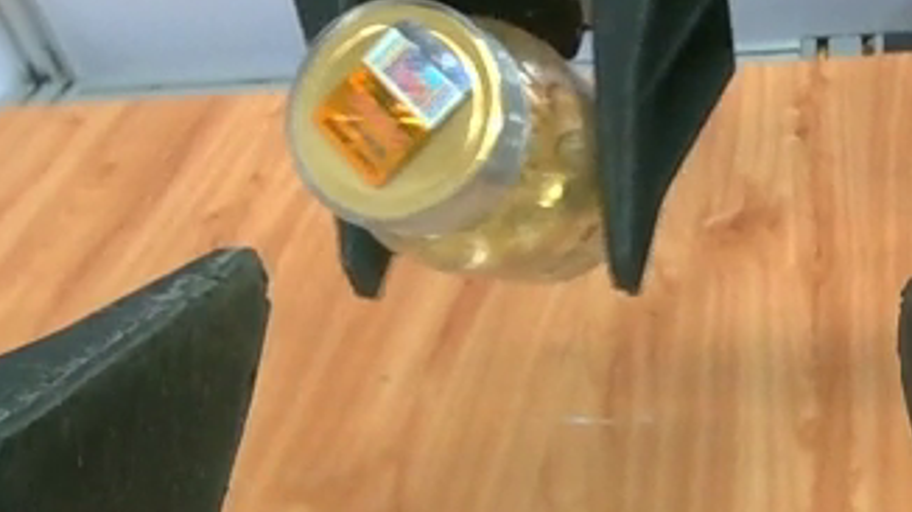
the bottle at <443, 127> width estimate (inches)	2
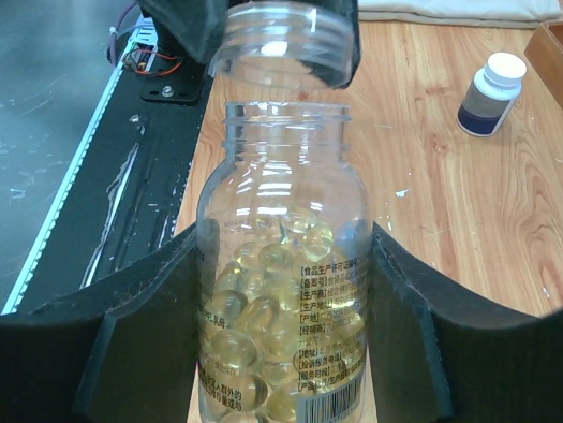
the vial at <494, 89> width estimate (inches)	2
